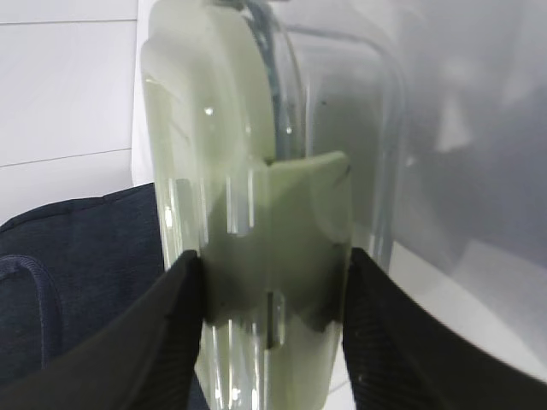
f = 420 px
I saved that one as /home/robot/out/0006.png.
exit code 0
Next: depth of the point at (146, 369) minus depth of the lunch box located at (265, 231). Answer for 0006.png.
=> -0.9 inches
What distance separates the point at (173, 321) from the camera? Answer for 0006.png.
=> 3.3 inches
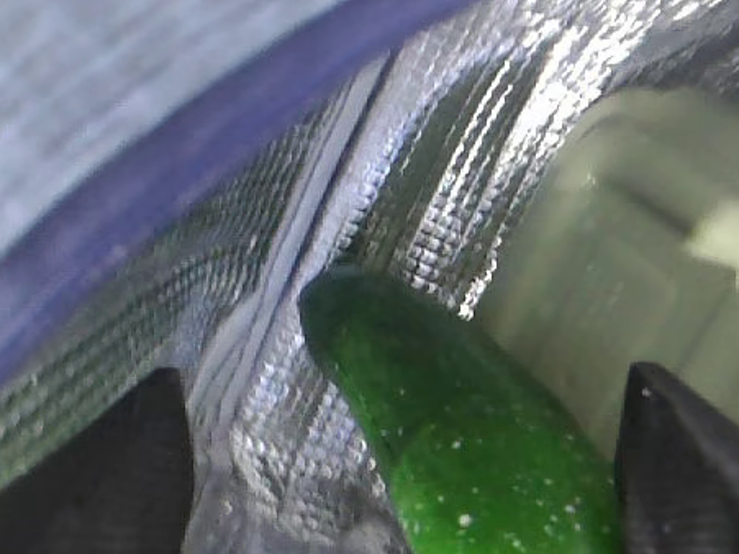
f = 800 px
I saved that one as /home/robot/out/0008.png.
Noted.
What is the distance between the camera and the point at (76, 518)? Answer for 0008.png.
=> 3.3 inches
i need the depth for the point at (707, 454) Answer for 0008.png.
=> 3.5 inches
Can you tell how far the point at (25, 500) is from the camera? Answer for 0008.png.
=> 3.3 inches
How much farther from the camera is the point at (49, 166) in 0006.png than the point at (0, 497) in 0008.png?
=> 30.2 inches
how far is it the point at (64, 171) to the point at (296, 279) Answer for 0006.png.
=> 36.0 inches
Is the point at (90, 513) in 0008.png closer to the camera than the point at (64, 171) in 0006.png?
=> yes
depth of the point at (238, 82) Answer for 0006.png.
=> 3.5 inches
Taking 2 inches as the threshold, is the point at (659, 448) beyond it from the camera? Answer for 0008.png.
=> yes
